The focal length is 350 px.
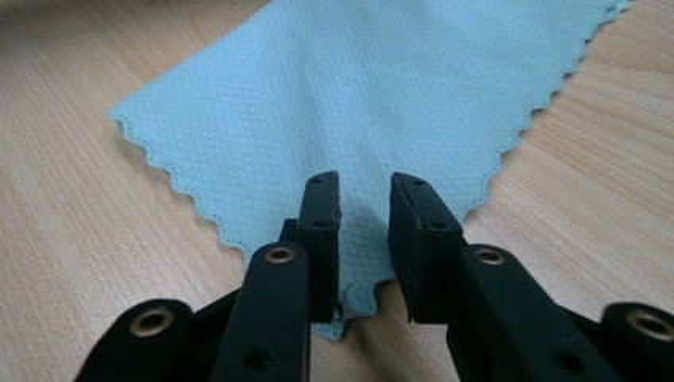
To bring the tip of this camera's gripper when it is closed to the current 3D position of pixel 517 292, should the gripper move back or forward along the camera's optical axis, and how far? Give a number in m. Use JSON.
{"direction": "back", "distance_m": 0.054}

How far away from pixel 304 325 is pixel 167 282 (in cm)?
7.4

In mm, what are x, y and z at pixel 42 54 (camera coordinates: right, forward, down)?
(-146, 170, -67)

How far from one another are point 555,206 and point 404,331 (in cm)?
6.8

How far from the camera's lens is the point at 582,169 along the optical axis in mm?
123

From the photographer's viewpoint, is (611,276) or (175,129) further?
(175,129)

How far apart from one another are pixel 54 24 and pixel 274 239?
0.188m

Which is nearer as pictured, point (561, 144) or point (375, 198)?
point (375, 198)

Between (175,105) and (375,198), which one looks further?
(175,105)

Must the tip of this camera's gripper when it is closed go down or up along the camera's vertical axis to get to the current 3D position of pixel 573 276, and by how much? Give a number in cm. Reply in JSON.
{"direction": "down", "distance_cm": 1.9}

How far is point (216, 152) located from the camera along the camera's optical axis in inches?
4.65

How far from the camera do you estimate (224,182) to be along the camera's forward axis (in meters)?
0.109

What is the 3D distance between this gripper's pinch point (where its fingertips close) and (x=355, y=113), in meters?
0.046

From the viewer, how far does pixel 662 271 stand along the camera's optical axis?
0.340 feet

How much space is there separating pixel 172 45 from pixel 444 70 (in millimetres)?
131

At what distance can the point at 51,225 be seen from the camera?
120 millimetres

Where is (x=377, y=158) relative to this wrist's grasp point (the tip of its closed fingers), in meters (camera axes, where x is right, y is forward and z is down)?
(0.006, 0.014, -0.018)

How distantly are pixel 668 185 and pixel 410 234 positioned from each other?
0.107 m

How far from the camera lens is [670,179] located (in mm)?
120

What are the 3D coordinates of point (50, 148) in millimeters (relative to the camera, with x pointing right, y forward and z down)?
(-116, 138, -17)

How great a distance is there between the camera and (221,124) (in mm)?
126

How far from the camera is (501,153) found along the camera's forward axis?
128 mm

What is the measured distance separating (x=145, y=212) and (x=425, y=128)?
108 millimetres

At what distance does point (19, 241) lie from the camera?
0.386ft

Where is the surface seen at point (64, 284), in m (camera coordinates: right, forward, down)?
(-0.087, 0.109, 0.030)
